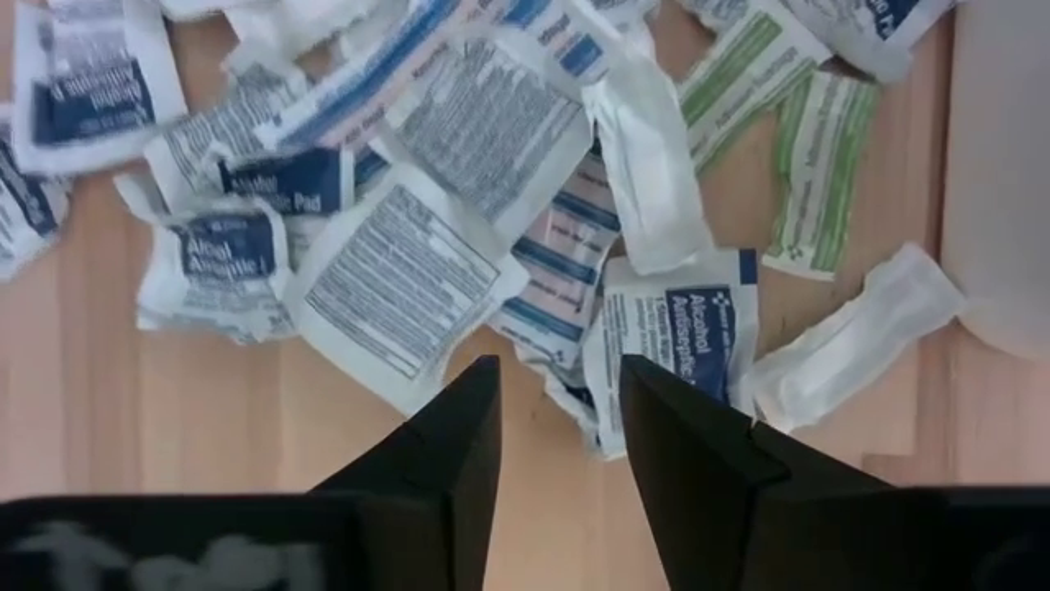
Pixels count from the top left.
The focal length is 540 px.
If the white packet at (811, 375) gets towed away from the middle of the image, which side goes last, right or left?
left
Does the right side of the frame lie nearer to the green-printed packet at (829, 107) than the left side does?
yes
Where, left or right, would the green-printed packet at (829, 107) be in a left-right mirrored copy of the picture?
left
